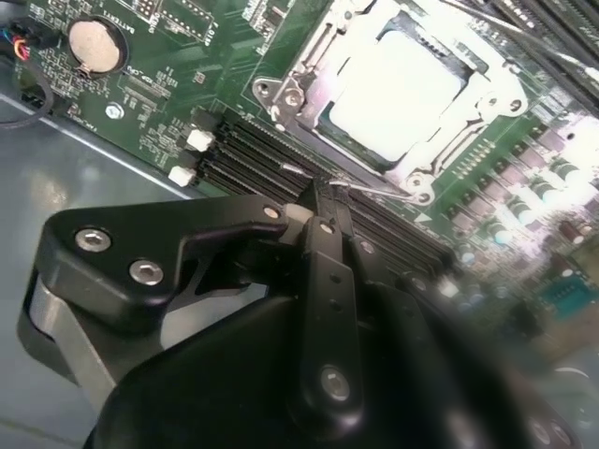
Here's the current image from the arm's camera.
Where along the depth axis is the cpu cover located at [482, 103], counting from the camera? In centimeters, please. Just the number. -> 15.5
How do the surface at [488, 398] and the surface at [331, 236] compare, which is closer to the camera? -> surface at [488, 398]
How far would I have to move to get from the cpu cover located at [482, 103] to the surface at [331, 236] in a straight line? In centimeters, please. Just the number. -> 9.4
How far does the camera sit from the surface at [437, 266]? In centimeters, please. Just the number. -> 20.3
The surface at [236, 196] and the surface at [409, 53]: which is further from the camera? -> surface at [409, 53]
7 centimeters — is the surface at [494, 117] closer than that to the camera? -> nope
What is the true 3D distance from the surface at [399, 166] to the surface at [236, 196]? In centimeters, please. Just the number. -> 9.1
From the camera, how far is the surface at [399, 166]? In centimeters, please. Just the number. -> 17.1
